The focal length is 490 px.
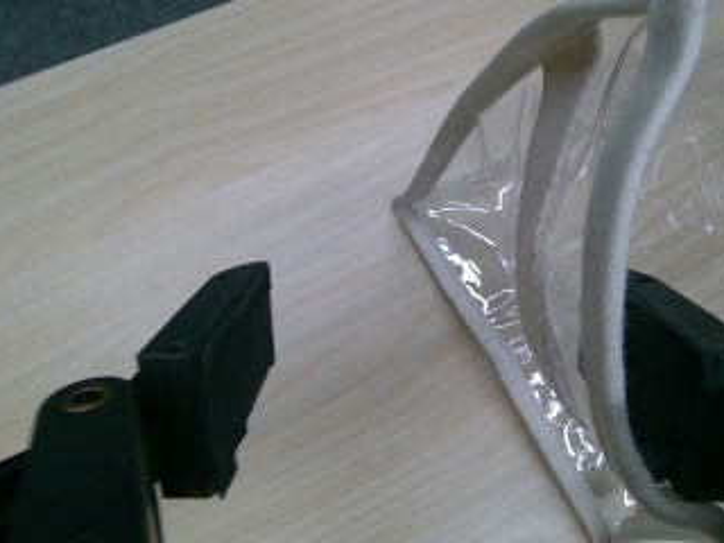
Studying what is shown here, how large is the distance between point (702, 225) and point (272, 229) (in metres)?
0.240

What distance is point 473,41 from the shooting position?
0.306 metres

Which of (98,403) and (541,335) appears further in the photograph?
(541,335)

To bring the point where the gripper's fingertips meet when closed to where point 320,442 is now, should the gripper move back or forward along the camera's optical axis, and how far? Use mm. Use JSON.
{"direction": "forward", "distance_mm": 123}

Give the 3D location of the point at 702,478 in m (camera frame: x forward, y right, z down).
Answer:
(0.069, 0.050, 0.031)

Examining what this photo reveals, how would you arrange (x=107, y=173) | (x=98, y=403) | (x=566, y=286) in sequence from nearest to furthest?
(x=98, y=403), (x=566, y=286), (x=107, y=173)

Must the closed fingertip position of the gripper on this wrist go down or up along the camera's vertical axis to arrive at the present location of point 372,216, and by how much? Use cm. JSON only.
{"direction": "up", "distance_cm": 3.8}

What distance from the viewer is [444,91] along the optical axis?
11.61 inches

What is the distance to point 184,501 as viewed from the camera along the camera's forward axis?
0.753 ft

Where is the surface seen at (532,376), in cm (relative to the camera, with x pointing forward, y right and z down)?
(24.4, 8.7, 5.3)

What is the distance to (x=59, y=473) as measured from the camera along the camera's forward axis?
5.6 cm

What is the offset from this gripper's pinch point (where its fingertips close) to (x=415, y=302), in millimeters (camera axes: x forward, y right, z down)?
(143, 13, 8)

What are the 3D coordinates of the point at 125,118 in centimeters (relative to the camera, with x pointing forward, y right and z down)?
(29.0, -13.7, -8.9)

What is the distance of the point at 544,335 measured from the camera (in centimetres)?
25.0

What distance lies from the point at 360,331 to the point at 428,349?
0.117 ft

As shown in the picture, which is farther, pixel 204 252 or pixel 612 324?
pixel 204 252

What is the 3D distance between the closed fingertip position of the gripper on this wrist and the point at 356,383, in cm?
14.1

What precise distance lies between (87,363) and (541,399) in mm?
226

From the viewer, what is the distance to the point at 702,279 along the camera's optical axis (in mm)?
257

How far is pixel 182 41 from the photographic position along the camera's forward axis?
30.7 cm

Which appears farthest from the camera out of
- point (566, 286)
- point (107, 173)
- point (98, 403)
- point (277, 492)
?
point (107, 173)

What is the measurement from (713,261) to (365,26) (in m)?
0.248

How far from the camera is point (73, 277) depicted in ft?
0.858

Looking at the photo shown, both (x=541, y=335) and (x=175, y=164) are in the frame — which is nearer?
(x=541, y=335)

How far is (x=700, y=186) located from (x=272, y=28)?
274mm

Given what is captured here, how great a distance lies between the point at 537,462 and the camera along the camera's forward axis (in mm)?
232
